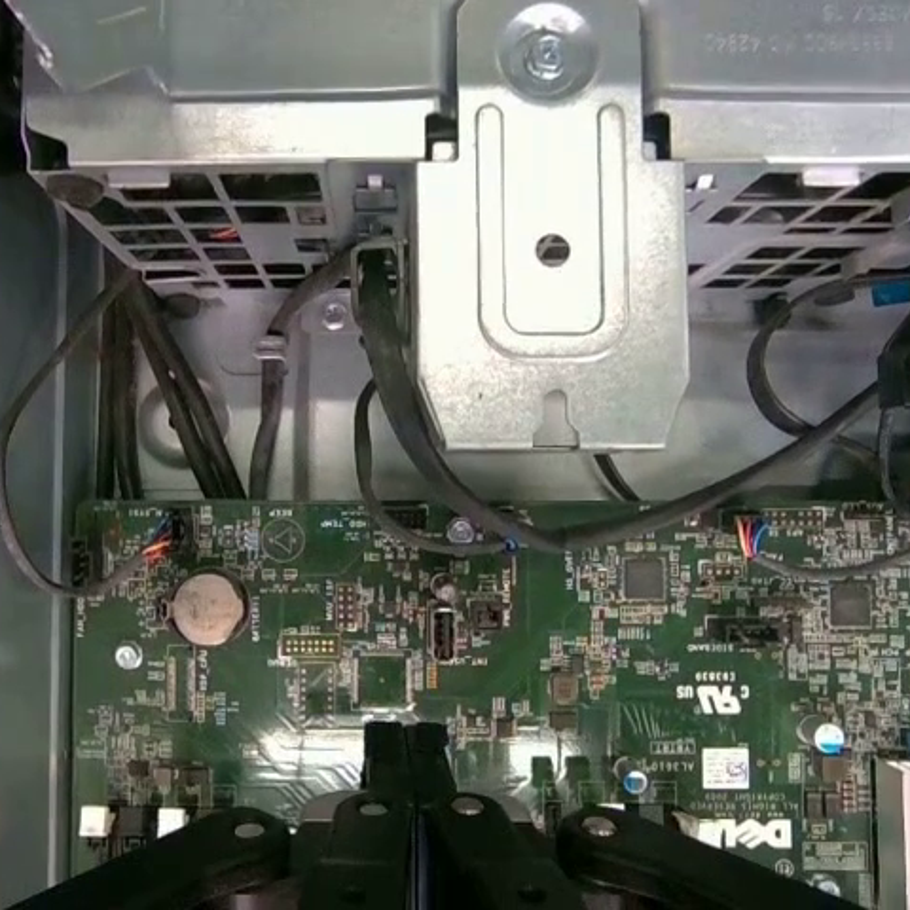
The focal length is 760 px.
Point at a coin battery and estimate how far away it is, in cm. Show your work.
Pixel: (209, 607)
Endpoints: (182, 635), (237, 580)
Apparent size = sqrt((237 - 182)^2 + (635 - 580)^2) = 78 px
Actual size: about 2.2 cm
Depth = focal length * actual size / apparent size = 760 * 2.2 / 78 = 21.4 cm
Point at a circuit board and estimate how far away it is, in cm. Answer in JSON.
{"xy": [594, 626], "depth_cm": 21.1}
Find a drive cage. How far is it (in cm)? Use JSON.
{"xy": [546, 228], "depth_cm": 13.4}
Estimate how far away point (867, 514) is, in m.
0.21
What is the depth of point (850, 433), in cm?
21.2
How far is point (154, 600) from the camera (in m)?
0.21
